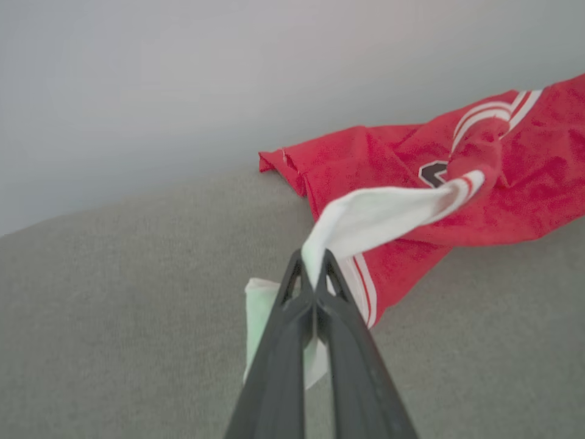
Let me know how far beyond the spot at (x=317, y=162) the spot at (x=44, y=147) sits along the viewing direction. From the viewpoint, the spot at (x=44, y=147) is farther than the spot at (x=317, y=162) by approximately 9.7 cm.
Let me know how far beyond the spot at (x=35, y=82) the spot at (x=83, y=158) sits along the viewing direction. From the viewpoint, the spot at (x=83, y=158) is farther than the spot at (x=35, y=82) by approximately 9.8 cm.
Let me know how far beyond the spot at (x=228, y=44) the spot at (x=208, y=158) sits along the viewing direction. From the viewpoint, the spot at (x=208, y=158) is farther than the spot at (x=228, y=44) by approximately 13.5 cm.
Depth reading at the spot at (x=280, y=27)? The spot at (x=280, y=27) appears at a camera distance of 32.7 cm.
